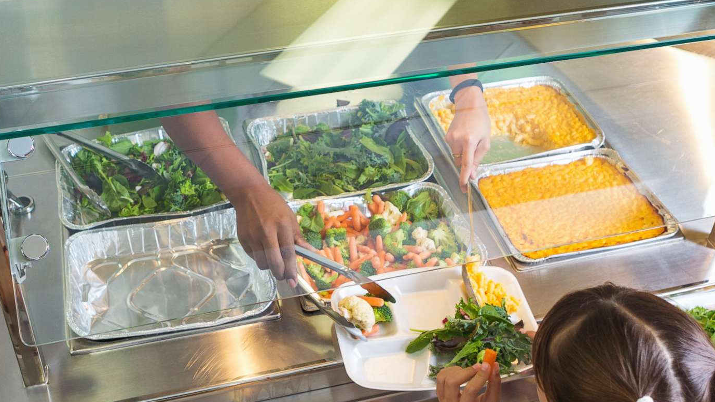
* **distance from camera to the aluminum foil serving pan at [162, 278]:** 1.4 meters.
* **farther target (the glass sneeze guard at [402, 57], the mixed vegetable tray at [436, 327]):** The mixed vegetable tray.
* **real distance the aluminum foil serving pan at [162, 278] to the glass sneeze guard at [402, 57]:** 0.4 meters.
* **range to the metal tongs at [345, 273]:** 1.4 meters.
